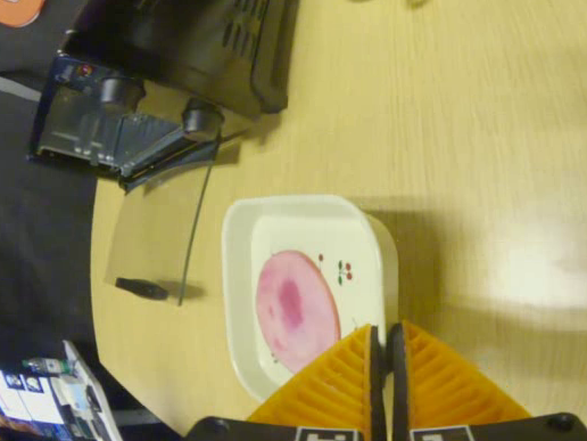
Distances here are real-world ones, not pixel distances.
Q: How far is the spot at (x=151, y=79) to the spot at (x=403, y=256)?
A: 221 mm
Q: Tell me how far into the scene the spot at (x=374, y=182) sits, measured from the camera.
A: 240 mm
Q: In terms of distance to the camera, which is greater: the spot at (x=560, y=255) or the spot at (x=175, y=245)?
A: The spot at (x=175, y=245)
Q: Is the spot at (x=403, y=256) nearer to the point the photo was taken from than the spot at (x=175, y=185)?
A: Yes
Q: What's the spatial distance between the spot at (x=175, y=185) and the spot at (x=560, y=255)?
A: 424 mm
